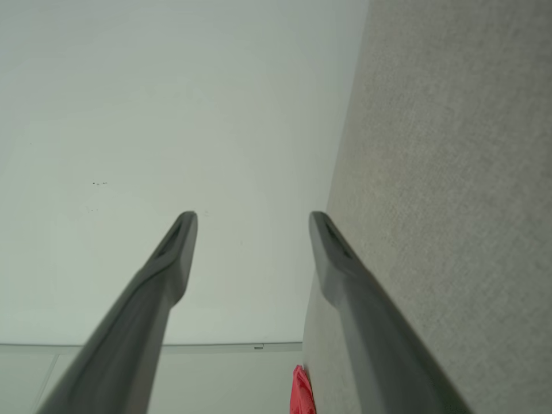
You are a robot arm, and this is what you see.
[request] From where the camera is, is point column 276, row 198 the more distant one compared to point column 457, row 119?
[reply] yes
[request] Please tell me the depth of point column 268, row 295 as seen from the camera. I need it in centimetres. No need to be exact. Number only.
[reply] 90
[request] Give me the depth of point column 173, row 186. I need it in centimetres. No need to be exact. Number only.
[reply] 65
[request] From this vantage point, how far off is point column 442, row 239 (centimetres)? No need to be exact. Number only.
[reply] 19
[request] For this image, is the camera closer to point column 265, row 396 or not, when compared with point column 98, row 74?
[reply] no
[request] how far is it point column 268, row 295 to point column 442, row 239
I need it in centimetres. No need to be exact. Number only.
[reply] 77
